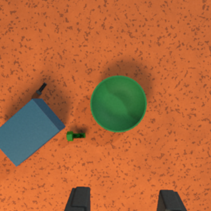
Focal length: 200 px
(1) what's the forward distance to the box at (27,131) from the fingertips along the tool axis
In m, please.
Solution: 0.245 metres or so.
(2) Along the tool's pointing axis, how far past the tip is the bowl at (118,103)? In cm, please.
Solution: 30.1 centimetres in the pointing direction.
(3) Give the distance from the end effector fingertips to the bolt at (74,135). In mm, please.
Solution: Around 302 millimetres, I'd say.
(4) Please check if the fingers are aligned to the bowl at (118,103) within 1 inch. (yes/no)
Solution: Yes.
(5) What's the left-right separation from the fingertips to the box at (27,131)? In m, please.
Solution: It's 0.167 metres left.
